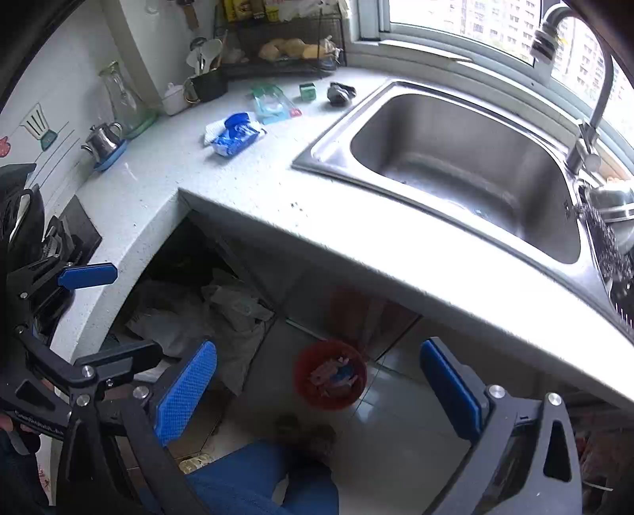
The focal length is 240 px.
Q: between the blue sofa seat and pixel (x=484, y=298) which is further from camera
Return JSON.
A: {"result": null}
Q: How far is pixel (x=228, y=368) away from the red bin seen at (x=329, y=375) in centimetres? Return JSON.
A: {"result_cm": 36.5}
Q: Give a pixel on a blue-and-white wrapper, and its distance along the optical axis in centimetres. Return JSON.
A: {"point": [235, 136], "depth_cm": 31.2}
